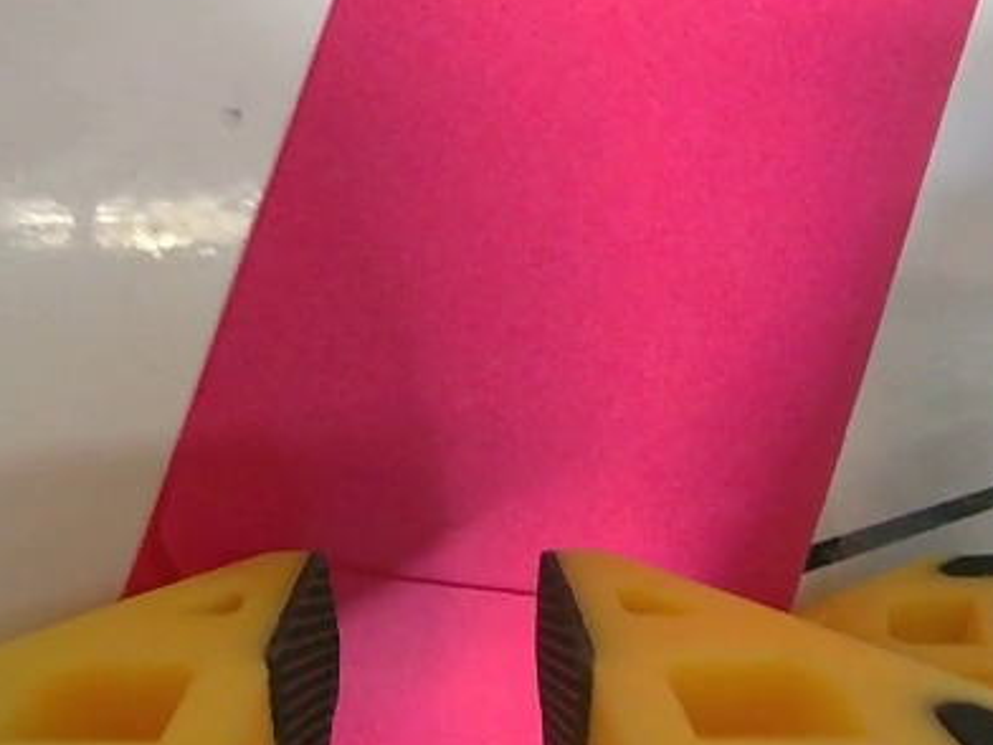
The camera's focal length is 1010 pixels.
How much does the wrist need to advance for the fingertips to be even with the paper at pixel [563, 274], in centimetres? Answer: About 2.6cm, forward only.
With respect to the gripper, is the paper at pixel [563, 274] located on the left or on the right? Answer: Pretty sure it's right.
